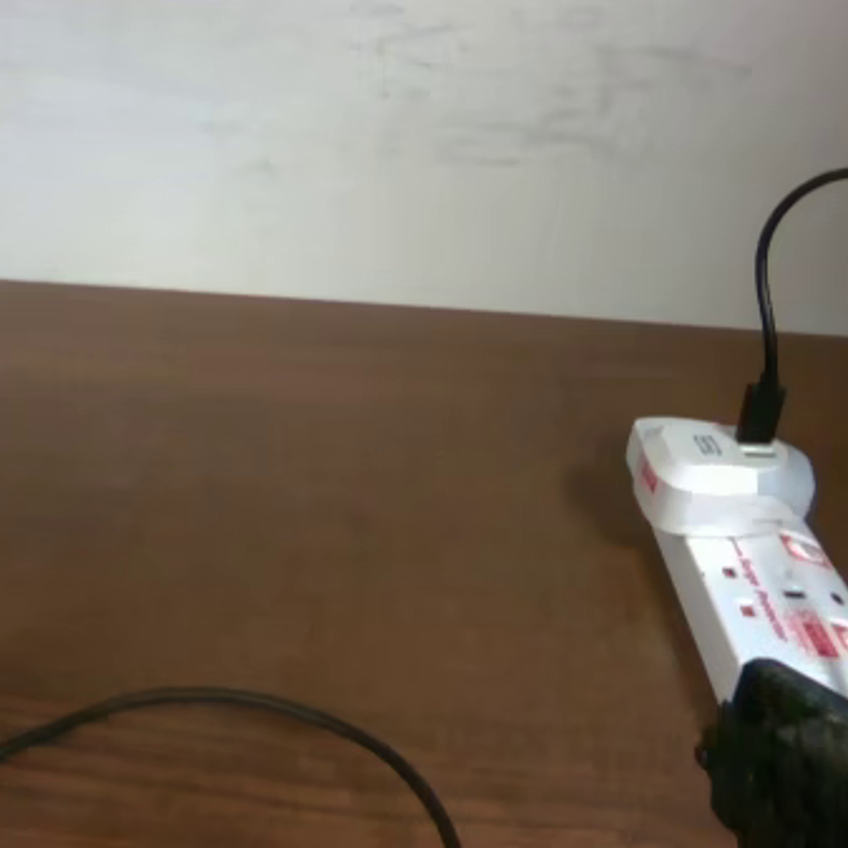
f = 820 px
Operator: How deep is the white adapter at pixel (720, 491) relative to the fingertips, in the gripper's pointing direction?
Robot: ~0.225 metres.
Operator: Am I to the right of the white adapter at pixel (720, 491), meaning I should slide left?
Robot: No.
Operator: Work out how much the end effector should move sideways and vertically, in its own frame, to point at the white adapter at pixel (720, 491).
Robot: Right: 0.159 metres and down: 0.111 metres.
